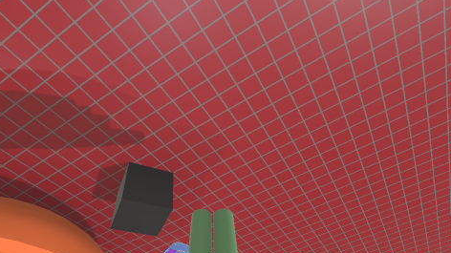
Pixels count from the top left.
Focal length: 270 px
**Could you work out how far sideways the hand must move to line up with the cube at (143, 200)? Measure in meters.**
Left: 0.04 meters.

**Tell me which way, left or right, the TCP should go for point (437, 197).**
Right.

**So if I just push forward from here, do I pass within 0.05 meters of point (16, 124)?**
No.

